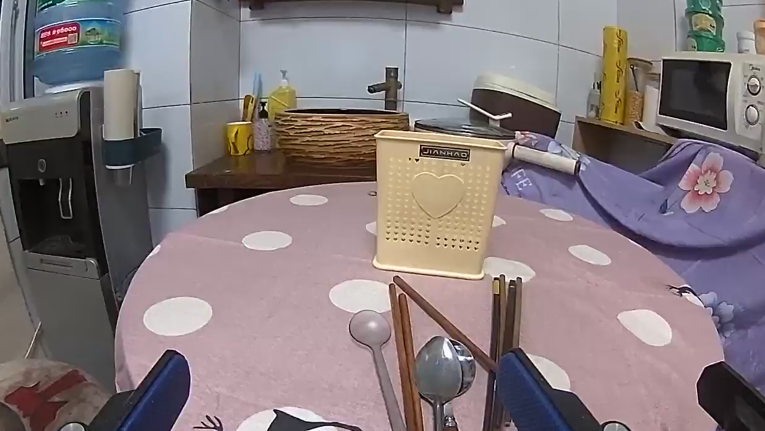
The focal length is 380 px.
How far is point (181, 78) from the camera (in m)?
0.898
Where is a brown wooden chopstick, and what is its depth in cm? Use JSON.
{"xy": [411, 405], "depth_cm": 24.1}
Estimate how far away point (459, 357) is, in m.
0.263
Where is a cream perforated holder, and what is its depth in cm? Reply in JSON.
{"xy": [439, 184], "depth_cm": 39.2}
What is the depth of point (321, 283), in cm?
41.4
